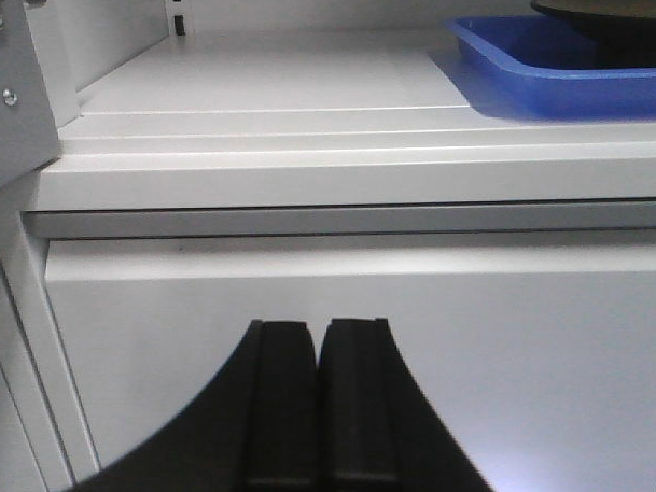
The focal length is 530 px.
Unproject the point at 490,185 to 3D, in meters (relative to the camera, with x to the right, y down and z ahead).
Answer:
(0.085, -0.032, 0.283)

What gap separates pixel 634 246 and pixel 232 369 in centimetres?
29.0

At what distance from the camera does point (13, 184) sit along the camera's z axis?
0.277 meters

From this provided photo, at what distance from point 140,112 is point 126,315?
141 millimetres

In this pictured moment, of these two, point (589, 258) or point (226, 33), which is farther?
point (226, 33)

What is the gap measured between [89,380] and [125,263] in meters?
0.093

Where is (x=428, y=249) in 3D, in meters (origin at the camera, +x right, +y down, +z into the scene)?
(0.058, 0.002, 0.313)

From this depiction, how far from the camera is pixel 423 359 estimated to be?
13.41 inches

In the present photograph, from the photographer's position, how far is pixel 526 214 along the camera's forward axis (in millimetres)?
295

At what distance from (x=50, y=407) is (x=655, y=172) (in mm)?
390

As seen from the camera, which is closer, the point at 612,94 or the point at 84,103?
the point at 612,94

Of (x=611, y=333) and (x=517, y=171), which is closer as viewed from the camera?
(x=517, y=171)

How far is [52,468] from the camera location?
0.381m

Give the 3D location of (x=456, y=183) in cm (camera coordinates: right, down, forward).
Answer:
(6.7, -3.3, 28.2)

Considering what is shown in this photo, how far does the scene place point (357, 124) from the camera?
32.8cm

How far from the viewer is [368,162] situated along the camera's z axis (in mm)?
280

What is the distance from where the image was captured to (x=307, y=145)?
302mm

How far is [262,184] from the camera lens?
0.284 m

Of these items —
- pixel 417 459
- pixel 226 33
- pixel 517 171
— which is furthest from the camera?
pixel 226 33

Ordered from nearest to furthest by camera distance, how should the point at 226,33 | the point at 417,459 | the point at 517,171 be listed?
the point at 417,459 → the point at 517,171 → the point at 226,33

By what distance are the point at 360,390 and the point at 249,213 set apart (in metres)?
0.215

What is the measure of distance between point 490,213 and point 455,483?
0.782 ft

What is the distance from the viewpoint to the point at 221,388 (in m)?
0.089
